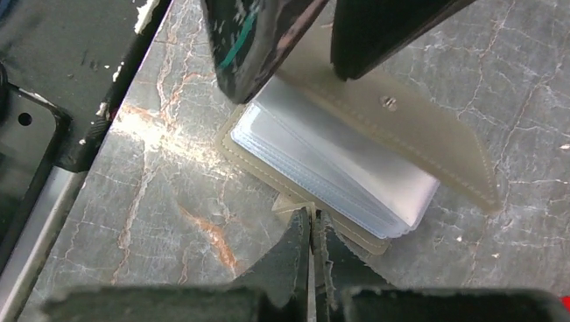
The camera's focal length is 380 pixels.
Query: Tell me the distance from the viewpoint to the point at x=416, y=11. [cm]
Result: 9.9 centimetres
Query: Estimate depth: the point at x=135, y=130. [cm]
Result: 19.9 centimetres
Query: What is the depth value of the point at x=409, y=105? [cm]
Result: 15.5 centimetres
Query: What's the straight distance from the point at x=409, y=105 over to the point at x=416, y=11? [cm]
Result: 6.2 centimetres
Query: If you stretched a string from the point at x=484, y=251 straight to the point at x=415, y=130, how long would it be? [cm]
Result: 10.9 centimetres
